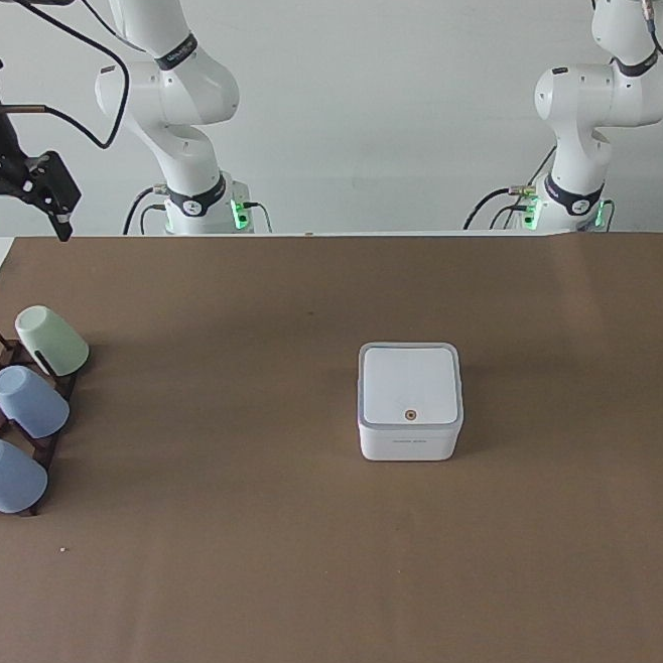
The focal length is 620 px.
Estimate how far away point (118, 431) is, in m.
0.976
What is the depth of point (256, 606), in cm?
82.7
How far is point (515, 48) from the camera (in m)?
1.596
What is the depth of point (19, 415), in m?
0.896
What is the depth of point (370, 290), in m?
1.165
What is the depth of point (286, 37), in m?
1.547
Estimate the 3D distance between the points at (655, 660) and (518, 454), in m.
0.324
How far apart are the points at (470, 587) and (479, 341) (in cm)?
42.8
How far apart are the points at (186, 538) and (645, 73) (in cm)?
107.1
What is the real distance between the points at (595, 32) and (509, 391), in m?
0.632
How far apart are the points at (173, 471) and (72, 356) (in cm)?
26.4
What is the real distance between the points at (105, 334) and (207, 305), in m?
0.179
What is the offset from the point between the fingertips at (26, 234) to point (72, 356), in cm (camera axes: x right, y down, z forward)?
-10.7, 13.9, 30.5
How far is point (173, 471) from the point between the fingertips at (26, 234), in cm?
40.4
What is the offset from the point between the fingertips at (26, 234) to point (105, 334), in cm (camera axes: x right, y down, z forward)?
-9.2, 10.0, 38.8
